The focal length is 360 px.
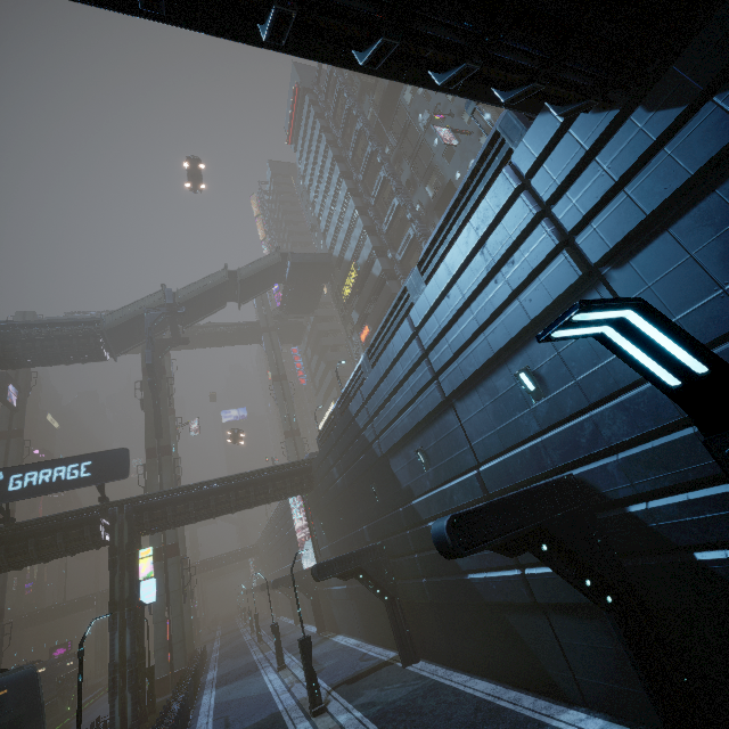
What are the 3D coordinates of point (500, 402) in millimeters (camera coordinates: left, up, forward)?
(-3807, -1067, 10195)

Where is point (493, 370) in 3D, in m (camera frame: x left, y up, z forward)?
(-3.65, -0.18, 10.30)

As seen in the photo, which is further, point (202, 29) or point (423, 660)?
point (423, 660)

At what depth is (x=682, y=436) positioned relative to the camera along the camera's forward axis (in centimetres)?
621

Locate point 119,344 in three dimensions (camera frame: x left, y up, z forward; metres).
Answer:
(24.69, 2.00, 36.66)

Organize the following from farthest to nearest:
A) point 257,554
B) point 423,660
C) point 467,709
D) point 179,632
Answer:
point 257,554, point 179,632, point 423,660, point 467,709

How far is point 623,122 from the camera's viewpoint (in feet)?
22.0

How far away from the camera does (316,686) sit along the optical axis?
1416cm

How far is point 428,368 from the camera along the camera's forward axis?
12.8 metres

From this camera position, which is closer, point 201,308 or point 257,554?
point 201,308

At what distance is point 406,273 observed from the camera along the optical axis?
3384 centimetres

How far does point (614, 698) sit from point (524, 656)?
2705mm

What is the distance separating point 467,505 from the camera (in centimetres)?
1180

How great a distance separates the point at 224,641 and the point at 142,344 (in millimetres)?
39107

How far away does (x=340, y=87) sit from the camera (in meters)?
40.9

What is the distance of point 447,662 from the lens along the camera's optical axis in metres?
14.2

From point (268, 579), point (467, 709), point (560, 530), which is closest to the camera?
point (560, 530)

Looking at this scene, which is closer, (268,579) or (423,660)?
(423,660)

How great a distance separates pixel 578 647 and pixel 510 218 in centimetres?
1052

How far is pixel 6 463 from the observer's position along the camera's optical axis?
1554 inches

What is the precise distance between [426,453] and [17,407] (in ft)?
165

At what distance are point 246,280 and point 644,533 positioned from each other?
140 feet

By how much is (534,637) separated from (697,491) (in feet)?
21.7
